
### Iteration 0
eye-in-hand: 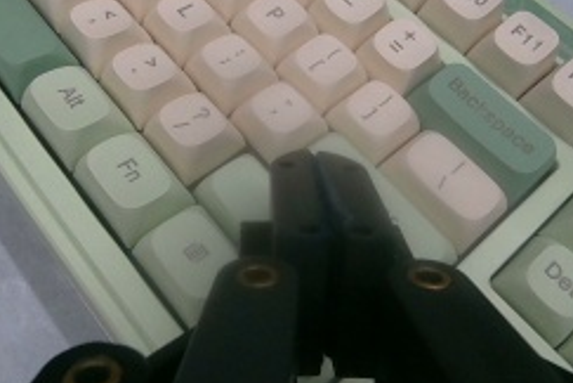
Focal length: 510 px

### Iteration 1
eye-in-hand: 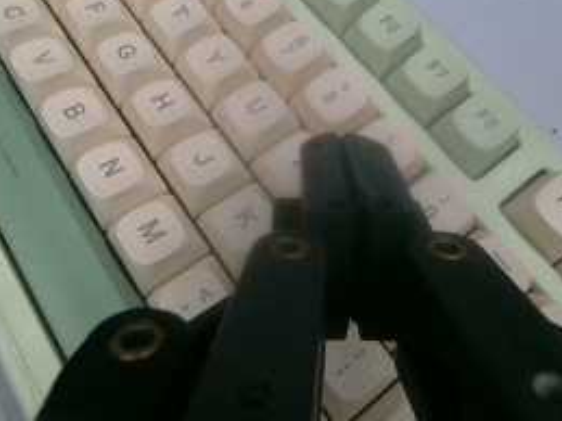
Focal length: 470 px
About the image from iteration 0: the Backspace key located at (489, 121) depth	12 cm
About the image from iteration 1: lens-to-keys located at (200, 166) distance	11 cm
